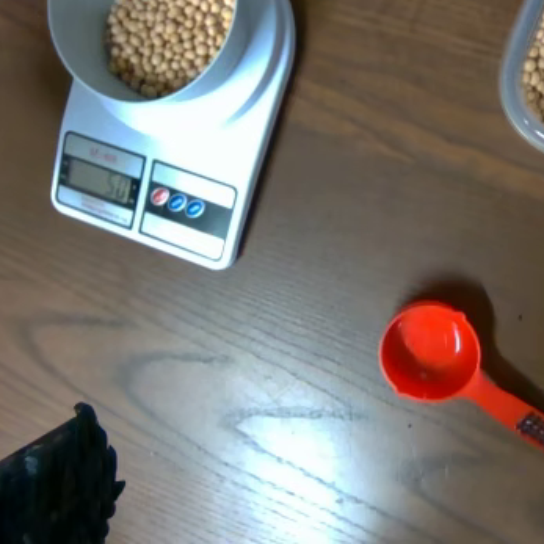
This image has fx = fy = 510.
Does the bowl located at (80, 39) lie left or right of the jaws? left
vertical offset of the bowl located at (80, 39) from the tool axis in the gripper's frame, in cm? up by 6.5cm
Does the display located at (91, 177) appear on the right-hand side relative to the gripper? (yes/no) no
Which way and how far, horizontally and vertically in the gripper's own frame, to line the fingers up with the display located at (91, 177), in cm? left by 18.9cm and down by 2.9cm
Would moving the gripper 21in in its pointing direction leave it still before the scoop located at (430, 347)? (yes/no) no
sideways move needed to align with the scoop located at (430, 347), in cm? right by 5.5cm
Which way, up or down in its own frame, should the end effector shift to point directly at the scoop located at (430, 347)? down
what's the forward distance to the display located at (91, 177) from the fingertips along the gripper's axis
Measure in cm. 28.9cm
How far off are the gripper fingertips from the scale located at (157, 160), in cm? 31.2cm
